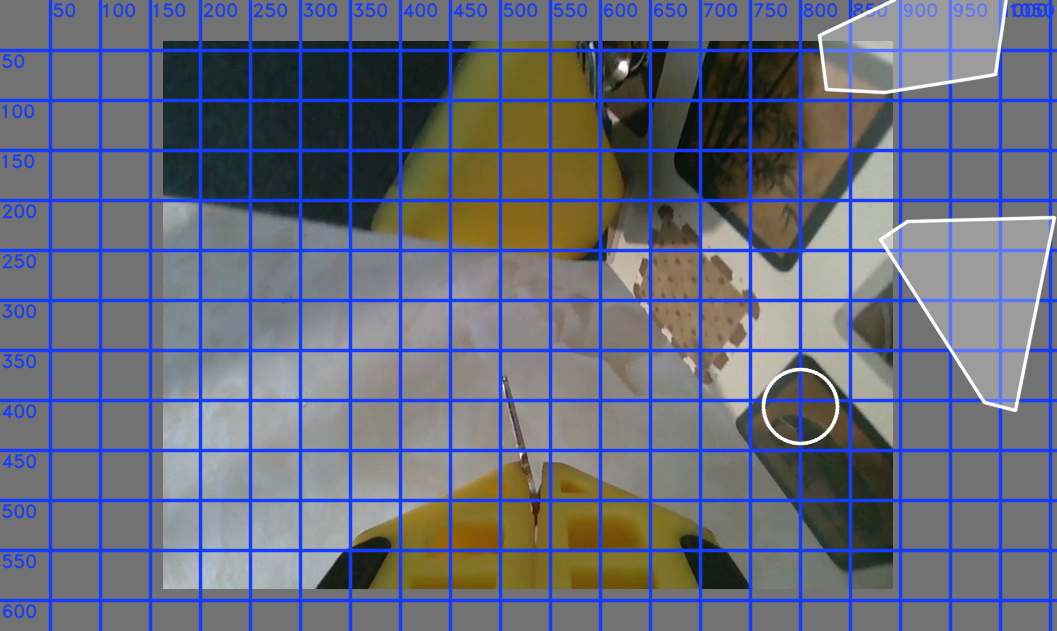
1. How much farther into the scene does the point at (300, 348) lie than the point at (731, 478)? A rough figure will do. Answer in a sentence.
My estimate is 67 millimetres.
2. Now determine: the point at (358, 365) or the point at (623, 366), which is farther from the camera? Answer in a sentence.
The more distant is the point at (358, 365).
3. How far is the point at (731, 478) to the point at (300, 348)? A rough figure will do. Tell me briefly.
Around 178 millimetres, point to point.
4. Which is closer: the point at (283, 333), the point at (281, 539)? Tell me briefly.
The point at (281, 539).
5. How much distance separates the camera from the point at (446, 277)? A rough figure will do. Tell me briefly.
Approximately 195 millimetres.
